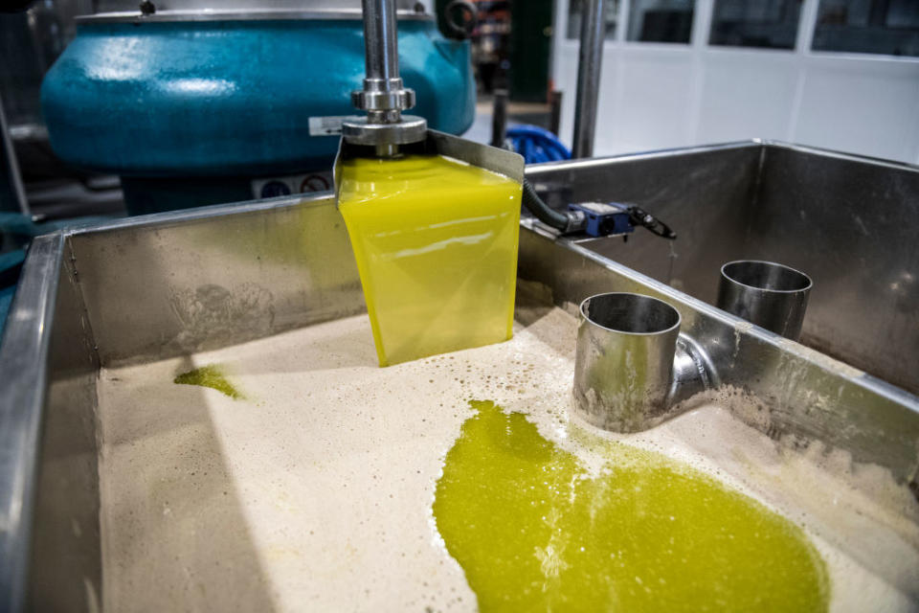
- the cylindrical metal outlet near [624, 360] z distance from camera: 78.7 cm
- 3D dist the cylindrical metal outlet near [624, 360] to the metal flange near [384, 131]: 42.9 cm
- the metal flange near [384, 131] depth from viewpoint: 98.8 cm
